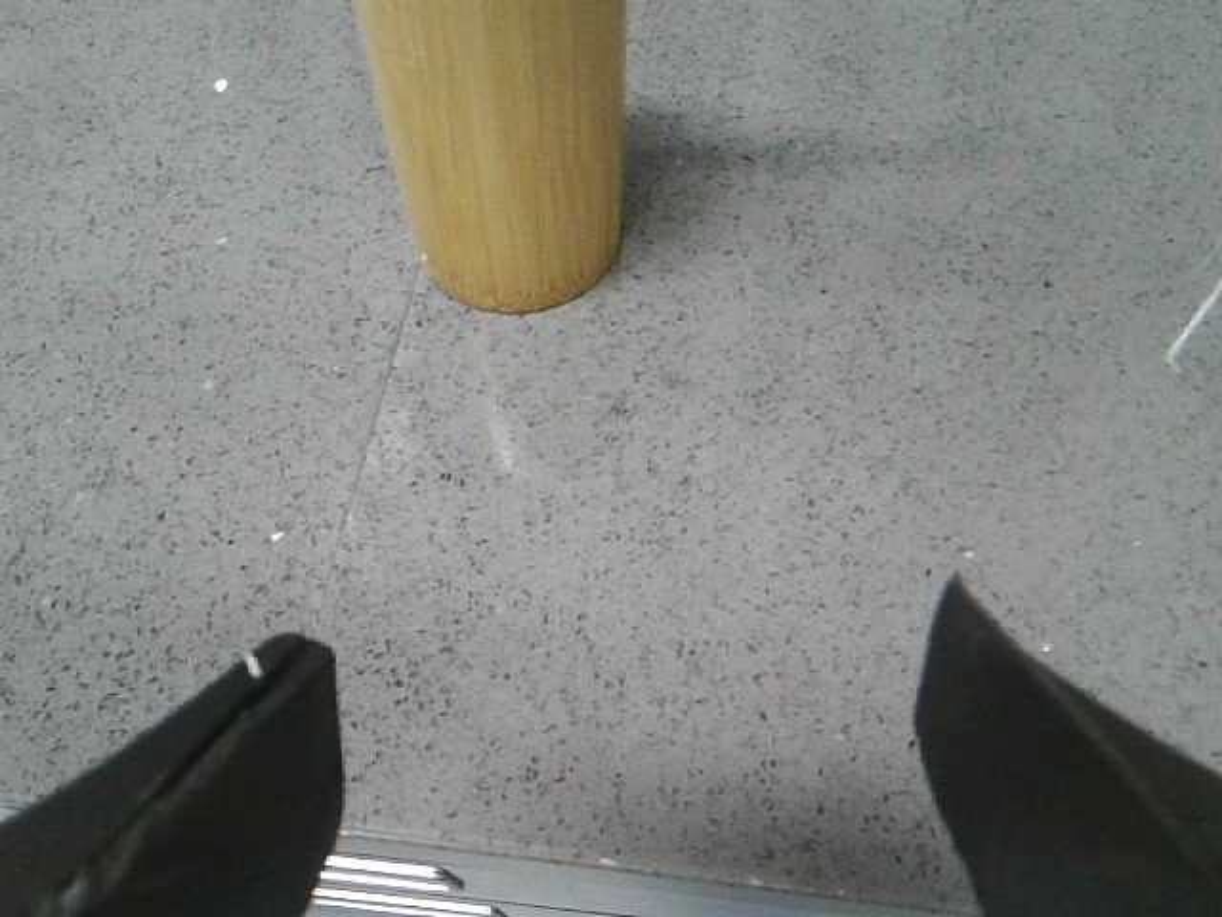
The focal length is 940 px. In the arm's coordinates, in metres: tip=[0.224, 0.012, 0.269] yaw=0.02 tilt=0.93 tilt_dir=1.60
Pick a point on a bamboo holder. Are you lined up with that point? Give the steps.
Bamboo holder: at (499, 90)
Spot straight below the gripper: (645, 886)
Gap right in the picture: about -0.032 m
Gap up in the picture: about 0.189 m
Picture right, in the arm's axes = (cos(yaw), sin(yaw)) = (cos(0.02), sin(0.02)) = (1.000, 0.020)
Picture up, in the arm's axes = (-sin(yaw), cos(yaw)) = (-0.020, 1.000)
Move = gap right * picture right + gap up * picture up = -0.032 * (1.000, 0.020) + 0.189 * (-0.020, 1.000) = (-0.036, 0.188) m
Goal = tip + move = (0.224, 0.012) + (-0.036, 0.188) = (0.188, 0.200) m
Length of the move = sqrt((-0.036)^2 + 0.188^2) = 0.191 m
Lined up (within 0.02 m)? 0.191 >= 0.02, so no
